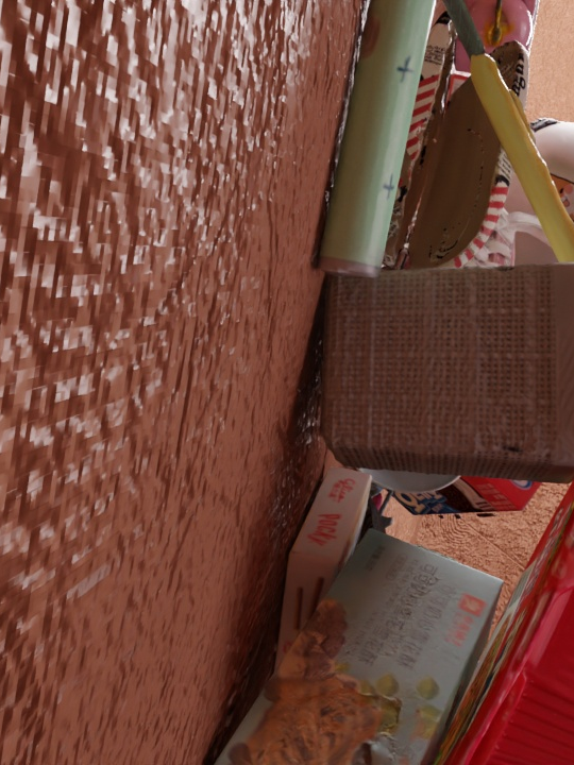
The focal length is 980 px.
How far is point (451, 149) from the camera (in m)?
0.499
